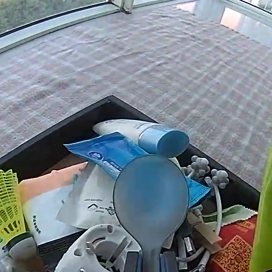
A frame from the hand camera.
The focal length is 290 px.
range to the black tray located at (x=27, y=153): 11.9 in.
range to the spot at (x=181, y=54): 25.4 in.
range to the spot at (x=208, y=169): 11.4 in.
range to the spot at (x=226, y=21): 38.2 in.
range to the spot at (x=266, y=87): 24.0 in.
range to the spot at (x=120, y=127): 12.6 in.
